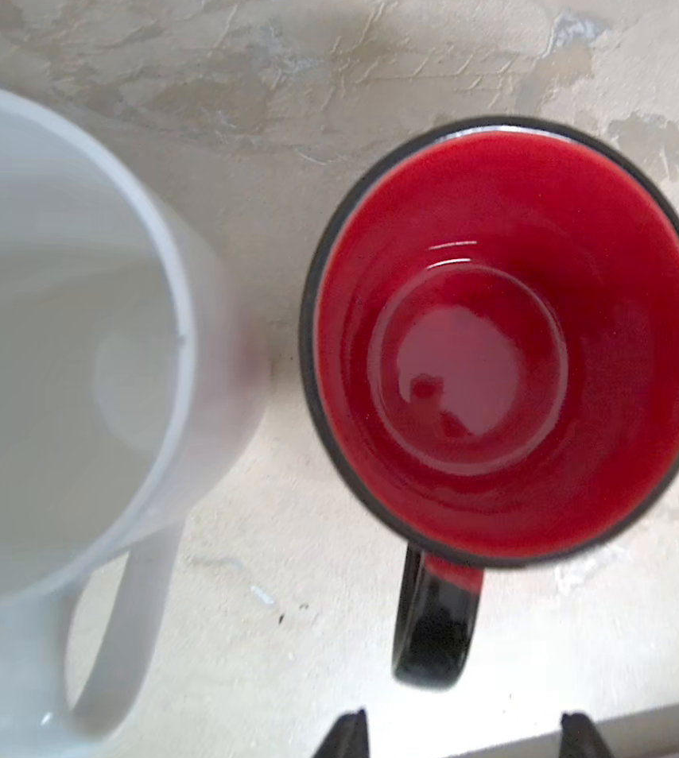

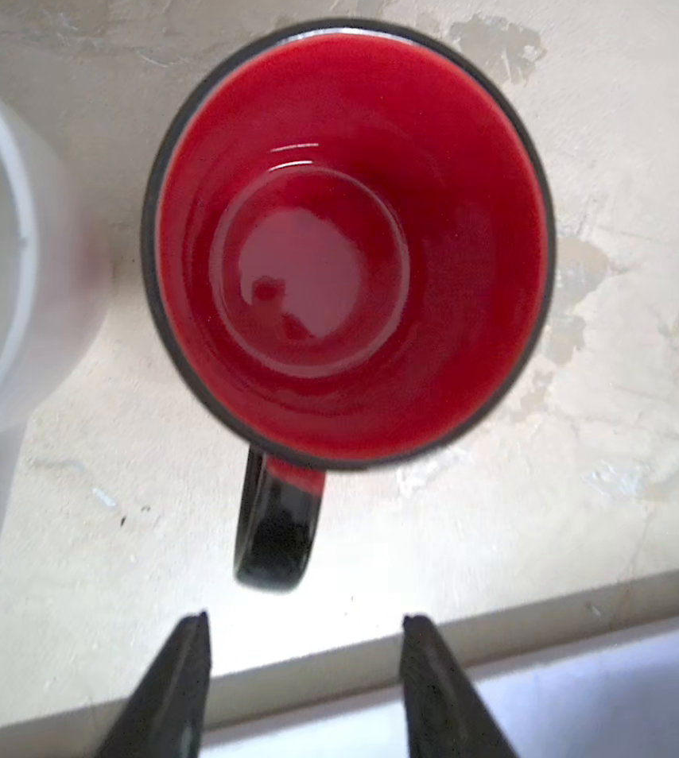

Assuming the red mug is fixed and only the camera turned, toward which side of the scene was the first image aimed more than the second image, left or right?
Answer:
Left
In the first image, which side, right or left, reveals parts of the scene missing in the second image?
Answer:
Left
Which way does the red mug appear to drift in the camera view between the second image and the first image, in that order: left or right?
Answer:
Right
